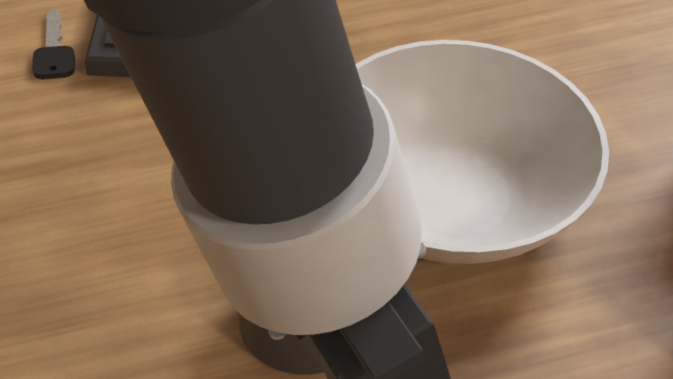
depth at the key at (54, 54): 67 cm.
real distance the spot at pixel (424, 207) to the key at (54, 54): 22 cm.
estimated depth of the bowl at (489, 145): 62 cm.
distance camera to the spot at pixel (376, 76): 61 cm.
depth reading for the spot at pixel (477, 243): 58 cm.
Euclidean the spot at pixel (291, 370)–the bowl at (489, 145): 17 cm.
